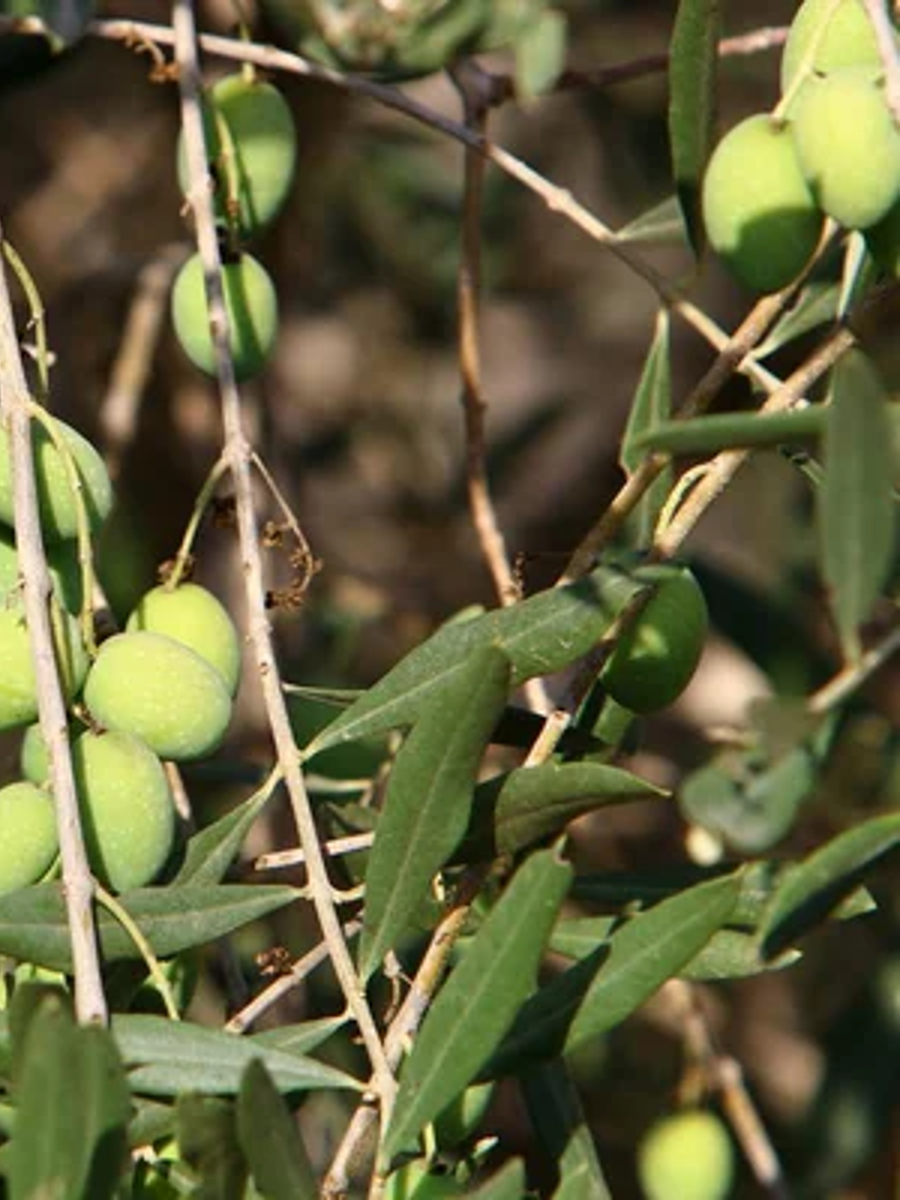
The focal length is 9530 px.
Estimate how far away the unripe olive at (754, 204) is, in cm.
129.3
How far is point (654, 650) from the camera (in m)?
1.313
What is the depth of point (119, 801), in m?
1.291
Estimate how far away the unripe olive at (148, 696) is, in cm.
129.9
